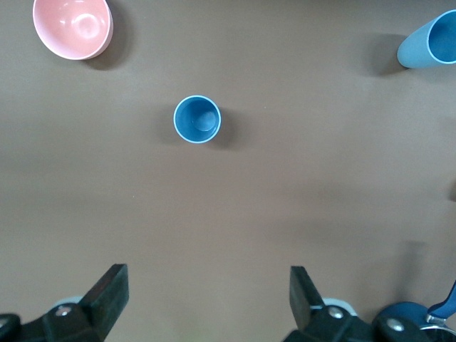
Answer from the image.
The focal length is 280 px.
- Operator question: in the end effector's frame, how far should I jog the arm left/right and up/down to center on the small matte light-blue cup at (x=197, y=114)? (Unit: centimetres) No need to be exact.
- Left by 5 cm and up by 13 cm
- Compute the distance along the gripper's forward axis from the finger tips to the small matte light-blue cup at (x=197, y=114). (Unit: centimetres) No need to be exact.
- 41 cm
